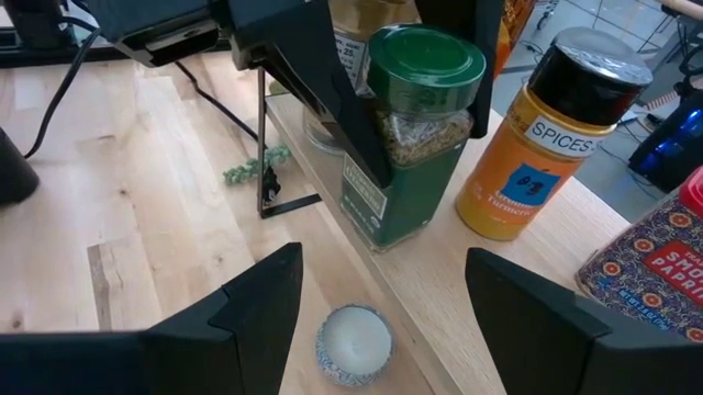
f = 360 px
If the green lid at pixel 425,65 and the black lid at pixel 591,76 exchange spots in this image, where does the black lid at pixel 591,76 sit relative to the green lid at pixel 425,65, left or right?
Left.
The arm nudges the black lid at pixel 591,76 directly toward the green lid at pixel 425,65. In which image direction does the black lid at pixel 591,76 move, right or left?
Left.
